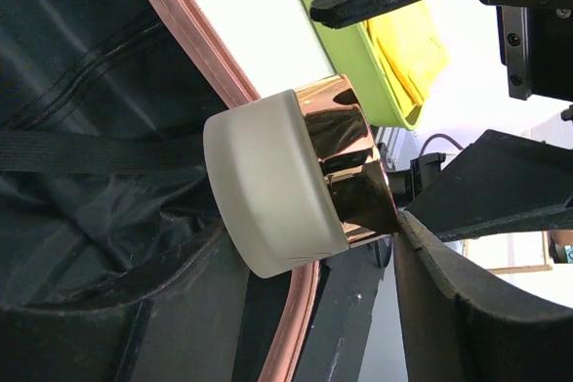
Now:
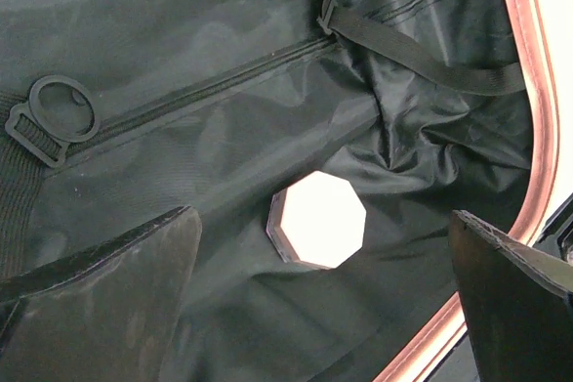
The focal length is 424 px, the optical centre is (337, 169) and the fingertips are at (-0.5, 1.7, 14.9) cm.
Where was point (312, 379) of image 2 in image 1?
out of view
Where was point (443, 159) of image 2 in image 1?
[200, 229]
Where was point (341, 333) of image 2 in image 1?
out of view
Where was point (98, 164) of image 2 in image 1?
out of view
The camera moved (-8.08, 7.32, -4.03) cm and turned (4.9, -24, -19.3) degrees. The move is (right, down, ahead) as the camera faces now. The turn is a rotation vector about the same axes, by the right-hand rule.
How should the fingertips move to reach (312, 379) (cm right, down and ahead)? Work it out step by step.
Match in image 1: out of view, so can't triangulate
Estimated depth ≈ 25.1 cm
Right of the camera = (x − centre x) × depth ÷ focal length = (312 − 337) × 25.1 ÷ 424 = -1.5 cm
Down from the camera = (y − centre y) × depth ÷ focal length = (379 − 169) × 25.1 ÷ 424 = 12.4 cm
Offset = (right, down, depth) − fingertips = (-1.5, 12.4, 25.1) − (-0.5, 1.7, 14.9) = (-1.0, 10.7, 10.2) cm
Is that point where the fingertips would close? no
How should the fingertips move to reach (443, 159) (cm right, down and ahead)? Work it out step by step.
Match in image 1: (200, 229)
Lens distortion: small
Corrected for the turn = (200, 229) rotated by (-4.9, 24, 19.3) degrees = (361, 244)
Disparity in y = 244 − 159 = 85 px
Pixels from centre = 244 − 169 = 75 px
Depth = (focal length × move down − pixels from centre × move ahead) ÷ disparity = (424 × 7.32 − 75 × (-4.03)) ÷ 85 = (3103.68 − (-302.25)) ÷ 85 = 3405.93 ÷ 85 = 40.1 cm
Right of the camera = (x − centre x) × depth ÷ focal length = (443 − 337) × 40.1 ÷ 424 = 10.0 cm
Down from the camera = (y − centre y) × depth ÷ focal length = (159 − 169) × 40.1 ÷ 424 = -0.9 cm
Offset = (right, down, depth) − fingertips = (10.0, -0.9, 40.1) − (-0.5, 1.7, 14.9) = (10.5, -2.6, 25.2) cm
Is that point where the fingertips would close? no
